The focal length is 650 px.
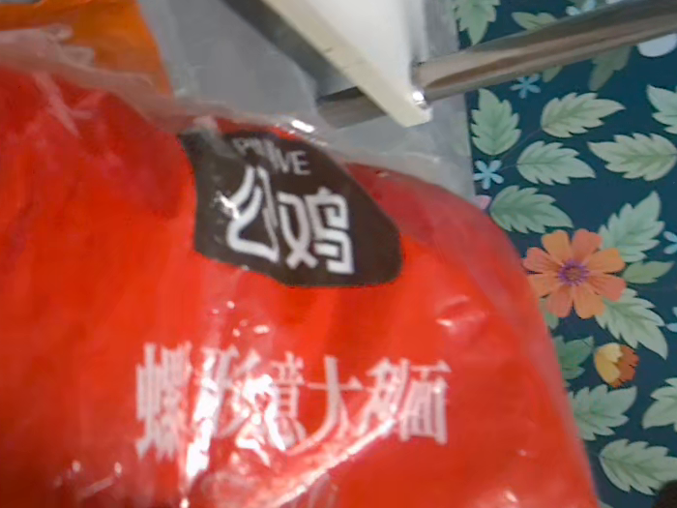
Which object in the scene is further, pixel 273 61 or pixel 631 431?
pixel 631 431

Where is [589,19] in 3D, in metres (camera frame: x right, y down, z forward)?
(0.124, -0.120, 0.414)

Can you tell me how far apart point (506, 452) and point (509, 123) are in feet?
2.510

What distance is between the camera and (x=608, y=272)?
32.19 inches

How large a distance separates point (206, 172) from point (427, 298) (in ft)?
0.177

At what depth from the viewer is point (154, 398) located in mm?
87

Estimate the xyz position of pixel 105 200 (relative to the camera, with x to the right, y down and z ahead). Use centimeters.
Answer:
(-3.3, -0.7, 8.9)

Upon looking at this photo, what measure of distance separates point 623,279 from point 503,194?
138 millimetres

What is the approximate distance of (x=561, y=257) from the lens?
0.836 meters

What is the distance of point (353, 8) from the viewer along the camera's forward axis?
382mm

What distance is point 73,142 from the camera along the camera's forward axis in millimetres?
90

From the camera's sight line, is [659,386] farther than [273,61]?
Yes

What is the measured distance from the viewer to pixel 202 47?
355mm

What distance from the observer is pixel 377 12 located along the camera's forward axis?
0.417 meters

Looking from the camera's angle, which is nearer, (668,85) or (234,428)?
(234,428)

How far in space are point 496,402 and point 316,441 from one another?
48 mm

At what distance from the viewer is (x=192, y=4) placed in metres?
0.351
